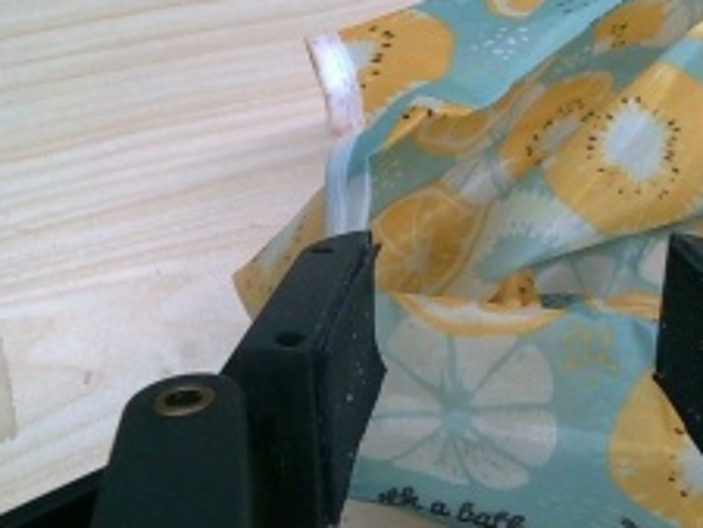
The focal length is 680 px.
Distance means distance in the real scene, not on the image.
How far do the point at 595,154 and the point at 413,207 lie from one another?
0.047 meters

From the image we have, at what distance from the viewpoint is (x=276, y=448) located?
0.080 metres

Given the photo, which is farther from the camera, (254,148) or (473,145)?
(254,148)

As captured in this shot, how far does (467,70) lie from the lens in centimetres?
14.1

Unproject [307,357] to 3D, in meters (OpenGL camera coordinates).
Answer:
(-0.004, -0.010, -0.076)

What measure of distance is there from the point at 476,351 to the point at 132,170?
0.146 meters

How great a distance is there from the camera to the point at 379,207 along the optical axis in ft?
0.425

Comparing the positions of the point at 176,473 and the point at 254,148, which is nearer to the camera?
the point at 176,473

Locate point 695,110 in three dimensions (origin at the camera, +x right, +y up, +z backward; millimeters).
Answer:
(81, 37, -150)

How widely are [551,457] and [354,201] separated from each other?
0.196 feet

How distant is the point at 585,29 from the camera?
0.470ft

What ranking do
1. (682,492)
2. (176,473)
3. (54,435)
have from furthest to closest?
(54,435) → (682,492) → (176,473)

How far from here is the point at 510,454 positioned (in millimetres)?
122

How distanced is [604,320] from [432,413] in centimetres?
3.9

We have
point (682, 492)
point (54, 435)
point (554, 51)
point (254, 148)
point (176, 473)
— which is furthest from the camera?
point (254, 148)

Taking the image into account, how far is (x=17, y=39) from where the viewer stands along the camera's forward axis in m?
0.262

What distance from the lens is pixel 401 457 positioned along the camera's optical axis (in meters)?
0.118

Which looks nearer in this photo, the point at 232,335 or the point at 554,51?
the point at 554,51

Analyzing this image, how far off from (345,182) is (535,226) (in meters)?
0.051

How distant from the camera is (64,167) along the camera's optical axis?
23.7 cm

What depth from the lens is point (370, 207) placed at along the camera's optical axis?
0.405 feet

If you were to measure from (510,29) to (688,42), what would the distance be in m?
0.047

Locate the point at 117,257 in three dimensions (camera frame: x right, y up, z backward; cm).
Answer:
(-6.9, 0.2, -22.1)
